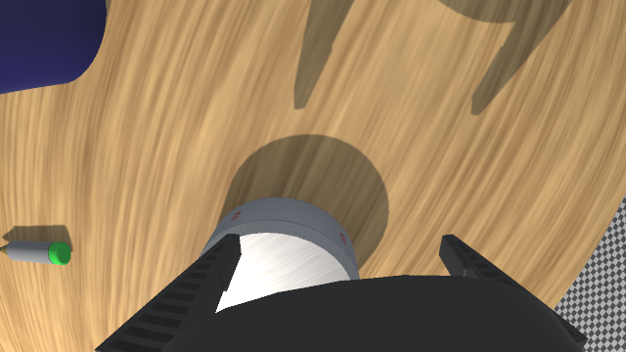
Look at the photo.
- Forward distance along the gripper's axis, fingertips to the marker at (38, 251)? Give it in metres. Return JSON.
- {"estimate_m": 0.032}
- State the lateral offset of the mug at (48, 41) with respect to the gripper tips. Give it in metres. Return JSON. Positive means left.
- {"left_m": 0.131}
- If the end effector travels 0.02 metres straight along where it's pointed, does it stop short of the spot at (394, 222)? Return JSON.
- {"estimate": true}
- how much distance between gripper fingers and the can at (284, 248)
Give it in metres. Return JSON.
- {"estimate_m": 0.030}
- by how far is the marker at (38, 251) above or below the gripper axis in the wrist cam image
Give it in metres. Return JSON. Positive means down.
- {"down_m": 0.043}
- How far must the end effector travel sideways and vertically to aim directly at the spot at (306, 122)? Give it in metres. Return JSON. Count left and down as positive.
- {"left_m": 0.016, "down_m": -0.040}
- Teleop question: on the wrist feed, do I drive up or down to aim at the mug at (48, 41)? Return JSON.
- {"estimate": "up"}
